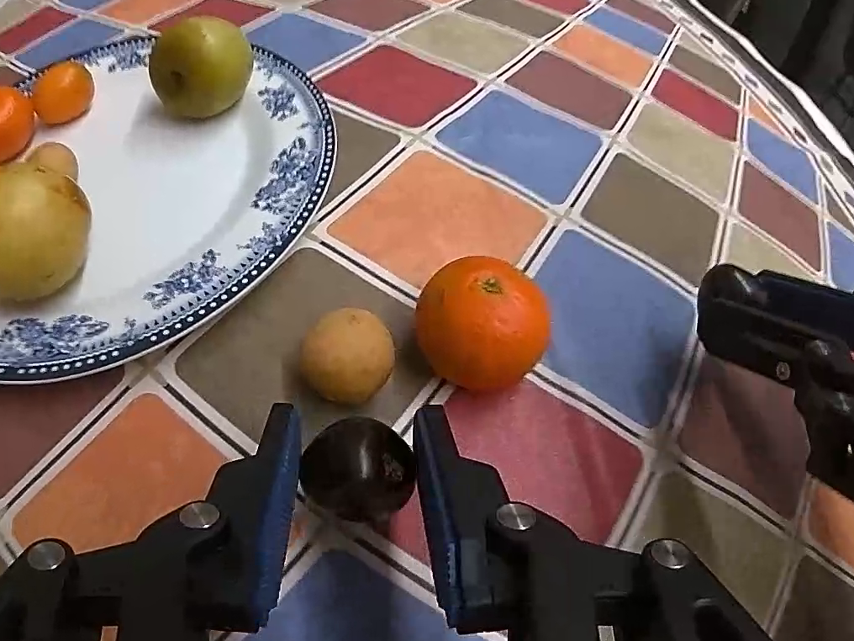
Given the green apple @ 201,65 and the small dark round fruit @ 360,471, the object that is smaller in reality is the small dark round fruit.
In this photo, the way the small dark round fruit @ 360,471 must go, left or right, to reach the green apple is left.
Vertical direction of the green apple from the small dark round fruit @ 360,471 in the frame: up
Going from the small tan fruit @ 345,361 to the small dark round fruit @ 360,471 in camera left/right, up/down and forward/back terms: 0.4 centimetres right, 2.1 centimetres down and 2.9 centimetres back.
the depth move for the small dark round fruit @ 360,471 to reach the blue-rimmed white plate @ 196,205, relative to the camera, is farther
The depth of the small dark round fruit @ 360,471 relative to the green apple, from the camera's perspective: closer.
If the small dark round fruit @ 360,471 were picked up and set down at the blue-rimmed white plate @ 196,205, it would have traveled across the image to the left.
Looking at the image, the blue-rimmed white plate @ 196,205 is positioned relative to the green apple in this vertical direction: down.
